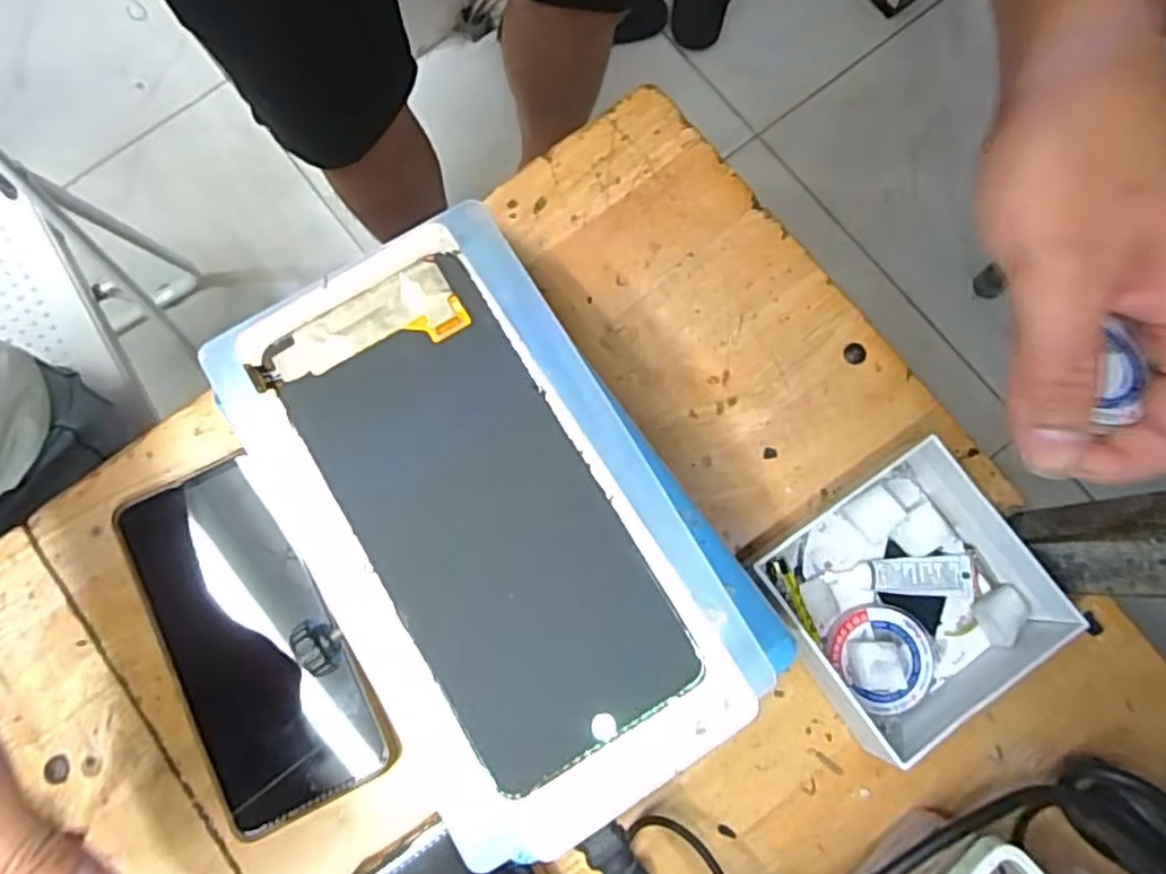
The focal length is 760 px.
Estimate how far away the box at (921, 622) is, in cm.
34.1
